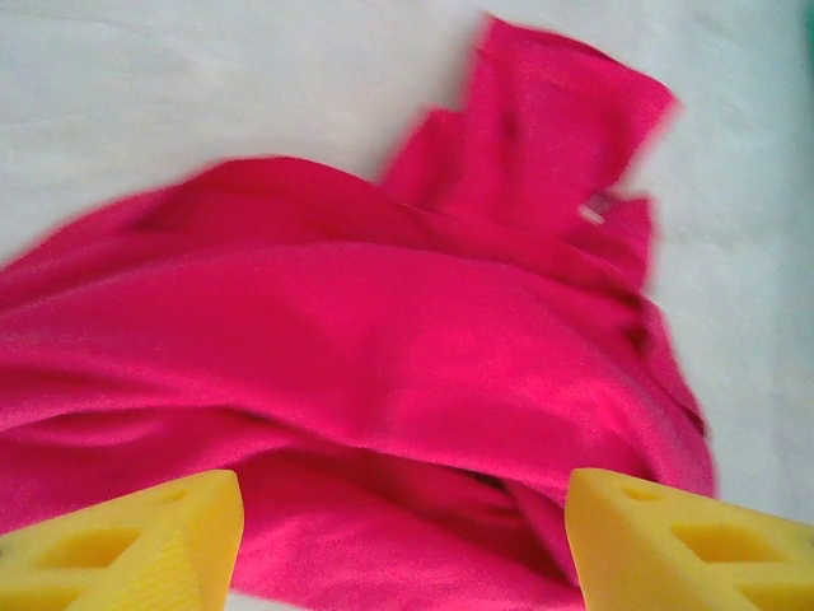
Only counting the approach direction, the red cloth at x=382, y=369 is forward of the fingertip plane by 11.7 centimeters.
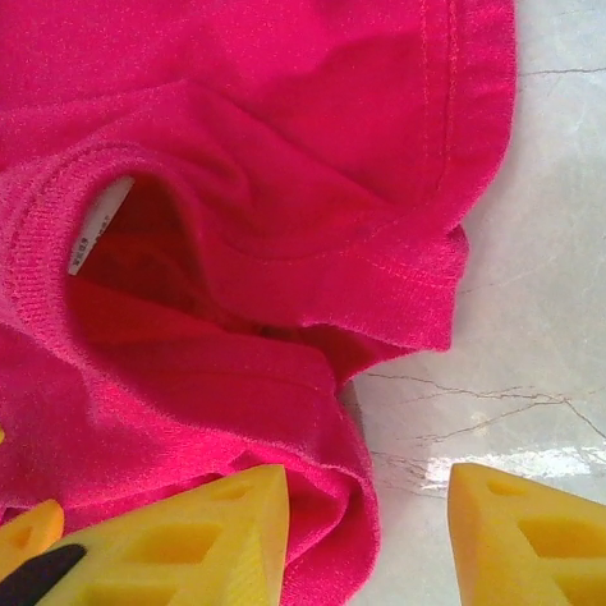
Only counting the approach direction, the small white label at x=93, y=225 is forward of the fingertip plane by 3.4 centimeters.
